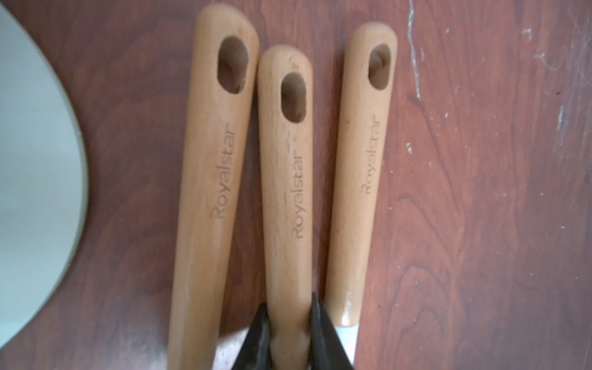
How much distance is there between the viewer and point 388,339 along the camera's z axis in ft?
0.414

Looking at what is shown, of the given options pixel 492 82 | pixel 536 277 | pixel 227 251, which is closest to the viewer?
pixel 227 251

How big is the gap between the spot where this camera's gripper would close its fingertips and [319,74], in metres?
0.103

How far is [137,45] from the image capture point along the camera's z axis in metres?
0.077

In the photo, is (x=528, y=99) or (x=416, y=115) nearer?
(x=416, y=115)

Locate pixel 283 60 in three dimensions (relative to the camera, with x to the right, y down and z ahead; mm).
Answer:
(-3, -43, 72)

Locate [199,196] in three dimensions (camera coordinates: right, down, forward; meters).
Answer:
(-0.029, 0.002, 0.067)

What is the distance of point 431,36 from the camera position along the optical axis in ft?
0.381

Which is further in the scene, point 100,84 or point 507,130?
point 507,130

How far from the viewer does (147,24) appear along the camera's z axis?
7.7cm

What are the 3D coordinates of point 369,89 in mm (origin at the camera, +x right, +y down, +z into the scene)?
(31, -38, 84)

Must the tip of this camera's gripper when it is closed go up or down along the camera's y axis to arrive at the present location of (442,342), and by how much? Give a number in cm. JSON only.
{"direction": "down", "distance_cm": 4.5}

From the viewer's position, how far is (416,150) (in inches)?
4.71

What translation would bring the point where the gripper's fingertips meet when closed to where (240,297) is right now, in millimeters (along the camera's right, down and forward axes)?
(-24, -4, 1)

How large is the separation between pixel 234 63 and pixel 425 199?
0.123 metres

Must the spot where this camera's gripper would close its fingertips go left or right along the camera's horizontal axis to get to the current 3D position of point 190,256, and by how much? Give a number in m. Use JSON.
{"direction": "left", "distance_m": 0.033}

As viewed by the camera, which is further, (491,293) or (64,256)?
(491,293)

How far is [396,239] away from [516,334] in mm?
147

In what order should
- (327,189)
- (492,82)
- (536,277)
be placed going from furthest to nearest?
(536,277) → (492,82) → (327,189)

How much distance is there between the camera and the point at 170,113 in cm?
8.2

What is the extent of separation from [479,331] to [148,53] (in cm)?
24.9

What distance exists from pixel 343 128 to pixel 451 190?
92mm

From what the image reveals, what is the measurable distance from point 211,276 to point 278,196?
3.4 cm

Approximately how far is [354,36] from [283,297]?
0.099 metres

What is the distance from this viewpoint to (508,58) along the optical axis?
134mm

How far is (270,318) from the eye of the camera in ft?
0.256

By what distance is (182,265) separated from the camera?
68 millimetres
